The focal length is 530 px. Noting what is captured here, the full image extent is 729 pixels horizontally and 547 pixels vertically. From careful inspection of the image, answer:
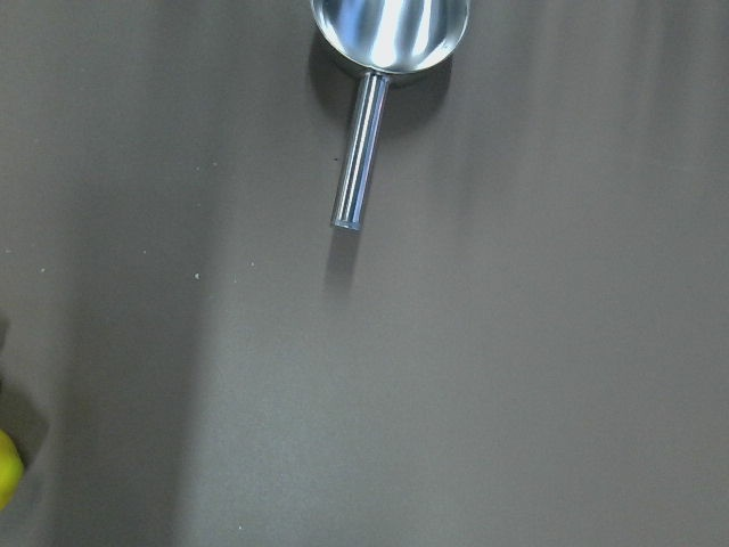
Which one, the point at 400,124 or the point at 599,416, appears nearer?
the point at 400,124

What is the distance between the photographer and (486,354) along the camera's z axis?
0.375m

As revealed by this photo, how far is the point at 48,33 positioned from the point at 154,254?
0.155 meters

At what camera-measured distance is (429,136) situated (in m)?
0.364

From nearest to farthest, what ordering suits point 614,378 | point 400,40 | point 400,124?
1. point 400,40
2. point 400,124
3. point 614,378

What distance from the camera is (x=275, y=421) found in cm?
36.1

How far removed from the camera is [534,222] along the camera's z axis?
1.228 ft

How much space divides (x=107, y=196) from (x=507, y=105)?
10.90 inches

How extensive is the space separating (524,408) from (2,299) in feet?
1.183

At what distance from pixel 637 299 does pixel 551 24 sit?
0.206m

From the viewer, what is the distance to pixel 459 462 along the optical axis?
0.376 meters

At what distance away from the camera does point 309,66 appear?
353 millimetres

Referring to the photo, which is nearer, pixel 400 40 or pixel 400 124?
pixel 400 40

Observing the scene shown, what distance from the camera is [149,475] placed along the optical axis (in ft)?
1.162

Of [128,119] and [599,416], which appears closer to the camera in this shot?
[128,119]

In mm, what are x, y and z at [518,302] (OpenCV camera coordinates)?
(109, 22, 376)

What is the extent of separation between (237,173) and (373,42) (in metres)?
0.122

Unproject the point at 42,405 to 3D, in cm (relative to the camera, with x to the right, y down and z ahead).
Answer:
(-21.2, 8.8, 34.5)

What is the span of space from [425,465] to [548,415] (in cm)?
9.6

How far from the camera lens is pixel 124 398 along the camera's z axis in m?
0.350

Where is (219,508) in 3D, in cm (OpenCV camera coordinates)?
(-10.0, 16.2, 36.0)

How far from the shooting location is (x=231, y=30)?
0.347 m

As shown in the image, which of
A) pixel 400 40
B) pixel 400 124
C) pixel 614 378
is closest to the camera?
pixel 400 40
